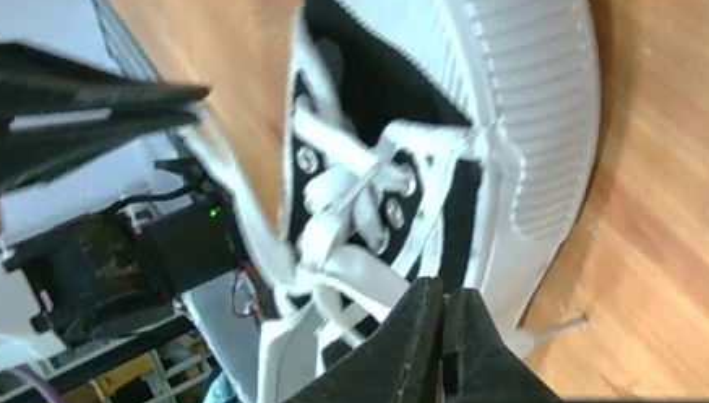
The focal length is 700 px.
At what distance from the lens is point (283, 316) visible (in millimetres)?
258

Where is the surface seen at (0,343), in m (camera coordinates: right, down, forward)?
(-0.224, 0.092, 0.492)

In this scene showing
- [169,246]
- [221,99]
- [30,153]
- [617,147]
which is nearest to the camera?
[617,147]

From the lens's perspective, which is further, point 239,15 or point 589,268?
point 239,15

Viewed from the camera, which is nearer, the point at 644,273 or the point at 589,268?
the point at 644,273

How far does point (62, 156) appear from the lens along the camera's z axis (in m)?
0.243

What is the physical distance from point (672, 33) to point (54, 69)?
0.687 feet

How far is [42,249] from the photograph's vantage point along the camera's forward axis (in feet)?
1.699

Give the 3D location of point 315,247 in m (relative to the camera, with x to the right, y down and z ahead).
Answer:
(-0.010, 0.014, 0.209)

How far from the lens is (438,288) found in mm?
142

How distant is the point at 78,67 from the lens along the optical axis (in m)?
0.269

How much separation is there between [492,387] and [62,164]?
20.9 cm

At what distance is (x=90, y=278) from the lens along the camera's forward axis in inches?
20.26

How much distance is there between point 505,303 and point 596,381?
0.049 m

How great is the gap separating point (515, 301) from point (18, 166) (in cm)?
16.0

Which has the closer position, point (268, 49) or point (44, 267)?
point (268, 49)

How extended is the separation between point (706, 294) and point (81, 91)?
0.199m

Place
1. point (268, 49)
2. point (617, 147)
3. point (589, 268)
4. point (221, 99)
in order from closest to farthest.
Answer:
point (617, 147) → point (589, 268) → point (268, 49) → point (221, 99)

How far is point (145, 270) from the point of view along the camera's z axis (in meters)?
0.537

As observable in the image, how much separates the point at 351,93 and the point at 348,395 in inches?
4.92

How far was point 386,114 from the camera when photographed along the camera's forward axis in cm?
19.1

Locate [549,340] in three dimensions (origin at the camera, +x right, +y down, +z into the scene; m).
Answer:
(0.070, 0.050, 0.241)

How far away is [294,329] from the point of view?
0.258m
